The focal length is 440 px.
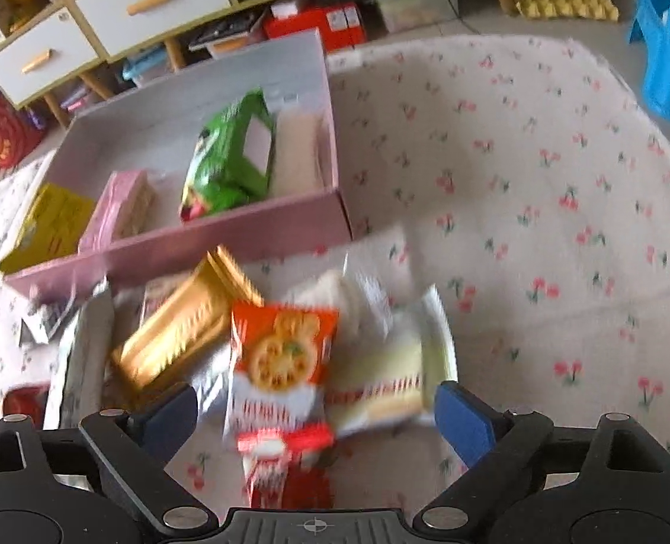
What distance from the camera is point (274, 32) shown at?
0.933 metres

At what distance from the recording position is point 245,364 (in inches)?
7.41

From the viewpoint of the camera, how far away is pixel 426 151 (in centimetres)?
27.5

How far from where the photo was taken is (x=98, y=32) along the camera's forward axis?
871mm

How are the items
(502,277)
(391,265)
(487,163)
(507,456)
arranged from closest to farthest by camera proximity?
(507,456) → (502,277) → (391,265) → (487,163)

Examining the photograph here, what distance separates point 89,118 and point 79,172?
0.056m

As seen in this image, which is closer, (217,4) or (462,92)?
(462,92)

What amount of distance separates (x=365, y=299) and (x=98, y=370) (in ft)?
0.497

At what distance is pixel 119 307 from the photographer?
0.263 meters

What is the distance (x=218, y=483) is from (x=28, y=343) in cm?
19.2

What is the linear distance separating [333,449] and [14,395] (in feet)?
0.631

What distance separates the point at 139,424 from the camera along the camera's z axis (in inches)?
3.56

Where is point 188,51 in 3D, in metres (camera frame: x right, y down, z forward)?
(-0.380, -0.584, 1.019)

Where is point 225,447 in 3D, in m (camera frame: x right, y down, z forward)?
(-0.051, 0.083, 0.195)

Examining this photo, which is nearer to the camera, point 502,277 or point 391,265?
point 502,277

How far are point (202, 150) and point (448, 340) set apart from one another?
0.594 feet

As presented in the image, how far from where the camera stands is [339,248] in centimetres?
24.9

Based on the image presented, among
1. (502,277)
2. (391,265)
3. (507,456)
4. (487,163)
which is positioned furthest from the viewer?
(487,163)

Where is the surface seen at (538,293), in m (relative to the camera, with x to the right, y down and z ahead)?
(0.101, 0.010, 0.203)

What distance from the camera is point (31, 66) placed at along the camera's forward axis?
2.932ft

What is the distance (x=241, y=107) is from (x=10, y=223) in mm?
306

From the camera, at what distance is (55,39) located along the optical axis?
86.0 centimetres

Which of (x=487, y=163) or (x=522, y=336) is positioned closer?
(x=522, y=336)
